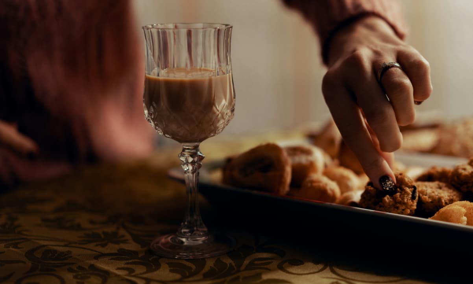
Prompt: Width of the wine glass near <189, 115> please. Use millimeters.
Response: 56 mm

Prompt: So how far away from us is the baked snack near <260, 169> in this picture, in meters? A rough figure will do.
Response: 0.53 m

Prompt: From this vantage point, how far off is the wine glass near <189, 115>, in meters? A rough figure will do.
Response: 0.47 m

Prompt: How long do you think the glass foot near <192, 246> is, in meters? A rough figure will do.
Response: 0.06 m

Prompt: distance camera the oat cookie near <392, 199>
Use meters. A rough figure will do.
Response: 0.46 m

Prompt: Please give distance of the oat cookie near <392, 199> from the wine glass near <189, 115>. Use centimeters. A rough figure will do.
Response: 14 cm

